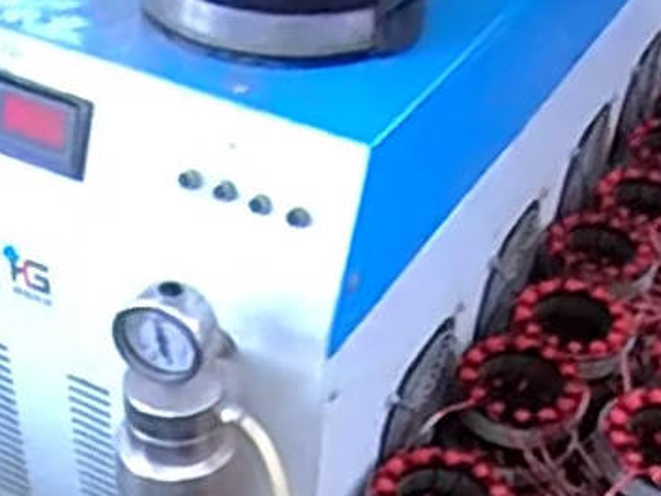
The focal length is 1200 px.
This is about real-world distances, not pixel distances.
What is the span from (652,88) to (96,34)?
25.60 inches

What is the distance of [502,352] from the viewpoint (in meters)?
0.81

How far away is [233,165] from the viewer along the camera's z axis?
22.50 inches

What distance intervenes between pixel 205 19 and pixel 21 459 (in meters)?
0.32

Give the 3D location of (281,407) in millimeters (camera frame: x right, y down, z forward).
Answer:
(-25, 82, 612)

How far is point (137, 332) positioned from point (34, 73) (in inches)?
5.99

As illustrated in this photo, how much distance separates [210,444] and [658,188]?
54.6 cm

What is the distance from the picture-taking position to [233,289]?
59.4cm

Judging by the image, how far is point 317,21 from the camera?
59.6cm

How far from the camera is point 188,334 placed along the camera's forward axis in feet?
1.76

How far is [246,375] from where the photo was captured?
61.1cm

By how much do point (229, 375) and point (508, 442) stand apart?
0.23m

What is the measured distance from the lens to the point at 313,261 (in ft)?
1.86

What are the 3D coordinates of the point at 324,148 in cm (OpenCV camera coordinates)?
(-0.3, -4.4, 54.9)

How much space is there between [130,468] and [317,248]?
144mm

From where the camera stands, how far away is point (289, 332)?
23.08 inches

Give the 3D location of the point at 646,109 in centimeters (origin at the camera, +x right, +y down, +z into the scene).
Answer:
(28.2, -12.2, 109.8)

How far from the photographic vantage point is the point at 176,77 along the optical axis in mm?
578
